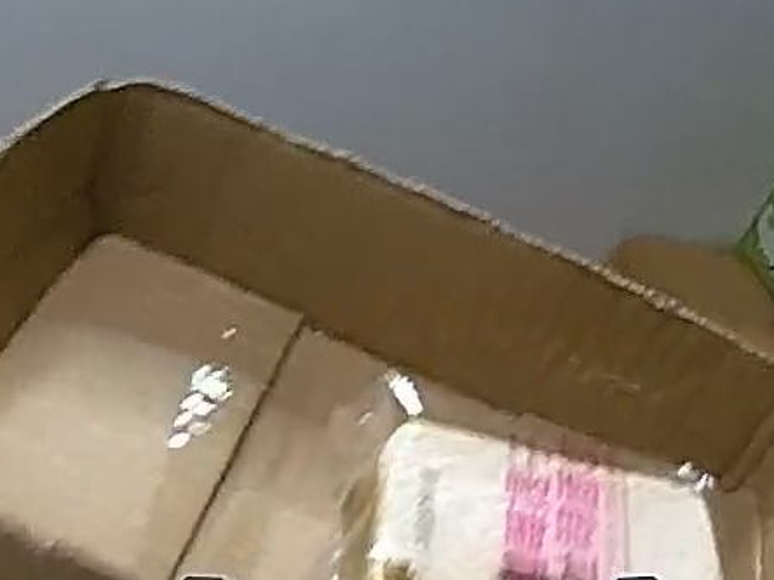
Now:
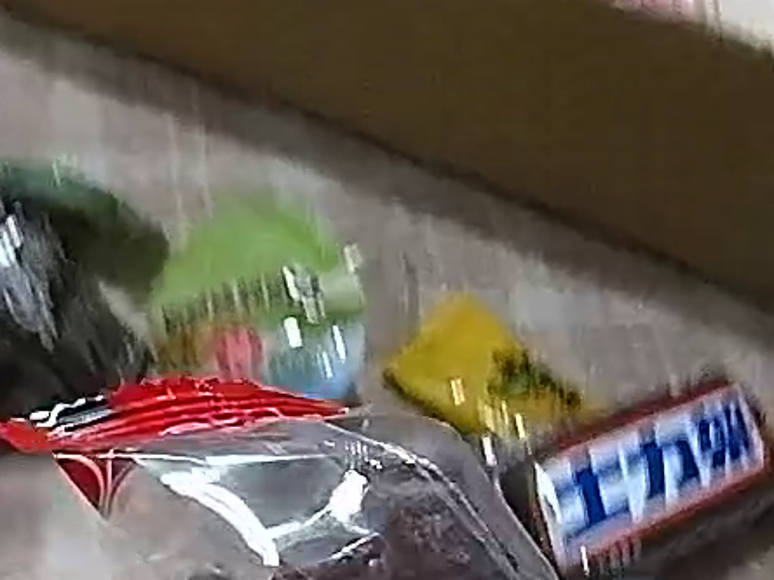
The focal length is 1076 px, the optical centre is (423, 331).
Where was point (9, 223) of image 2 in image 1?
out of view
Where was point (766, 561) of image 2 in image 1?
out of view
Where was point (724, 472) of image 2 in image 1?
out of view
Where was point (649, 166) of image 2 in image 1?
out of view
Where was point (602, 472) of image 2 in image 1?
out of view
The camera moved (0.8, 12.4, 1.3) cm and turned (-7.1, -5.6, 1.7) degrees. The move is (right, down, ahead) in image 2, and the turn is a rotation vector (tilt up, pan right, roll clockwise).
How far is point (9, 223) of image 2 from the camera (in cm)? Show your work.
Match in image 1: out of view, so can't triangulate
Estimated depth: about 17.5 cm
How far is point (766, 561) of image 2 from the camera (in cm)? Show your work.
Match in image 1: out of view, so can't triangulate
Estimated depth: about 20.2 cm
